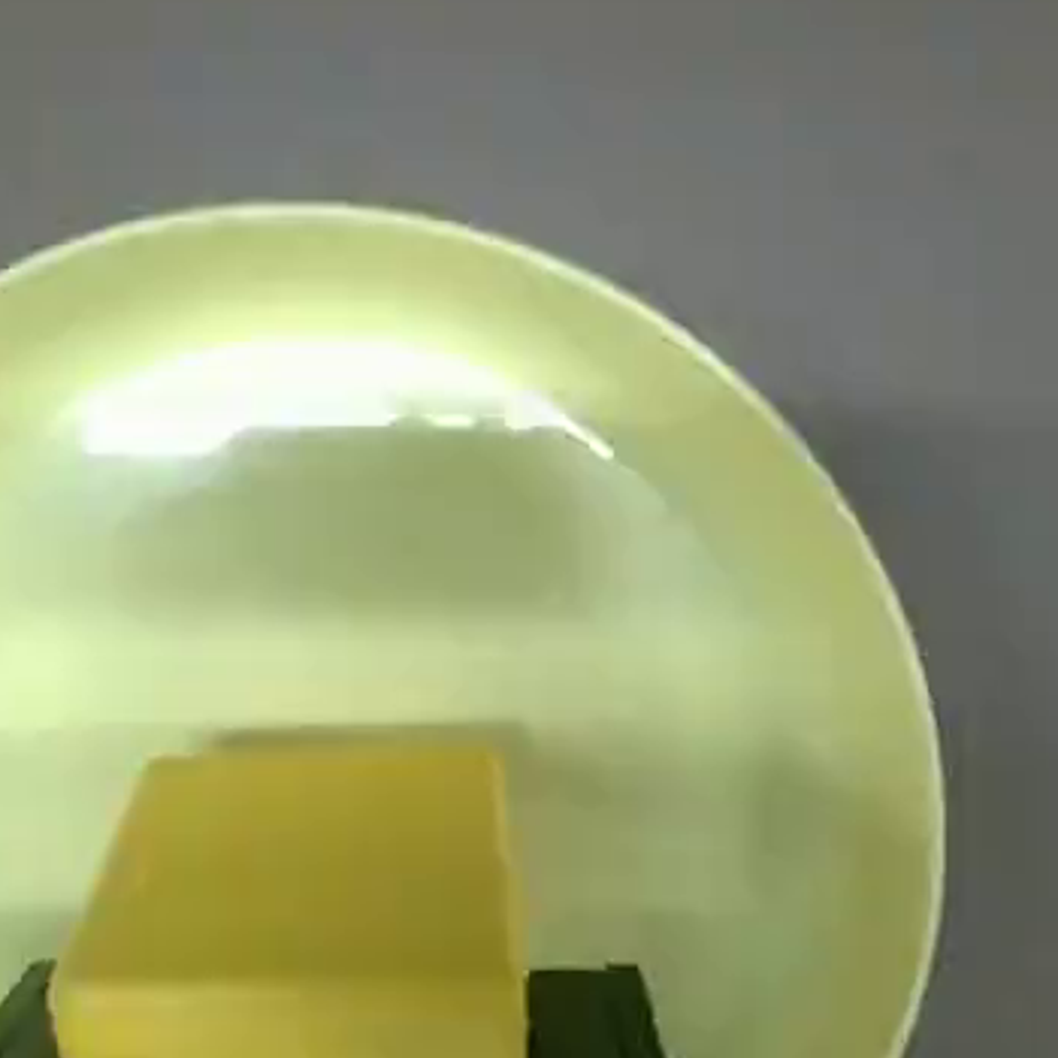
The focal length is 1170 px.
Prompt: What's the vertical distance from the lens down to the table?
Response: The camera is at 0.180 m.

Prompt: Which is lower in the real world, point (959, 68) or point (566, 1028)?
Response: Point (959, 68) is lower.

